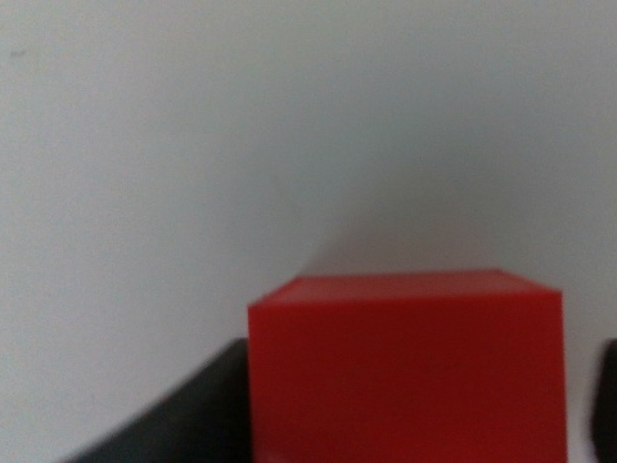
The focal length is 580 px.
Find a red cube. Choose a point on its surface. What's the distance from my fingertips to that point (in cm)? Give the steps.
Where the fingertips would meet: pixel (428, 385), depth ≈ 11.9 cm
Red cube: pixel (409, 362), depth ≈ 10.1 cm
Ahead = object depth - fingertip depth = 10.1 - 11.9 = -1.8 cm
Right of the fingertips ≈ -0.4 cm
Down from the fingertips ≈ -0.9 cm
Distance = √(ahead² + right² + down²) = √((-1.8)² + (-0.4)² + (-0.9)²) = 2.1 cm
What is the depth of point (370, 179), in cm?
14.7
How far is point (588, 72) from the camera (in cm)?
14.9
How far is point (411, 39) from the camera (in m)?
0.147
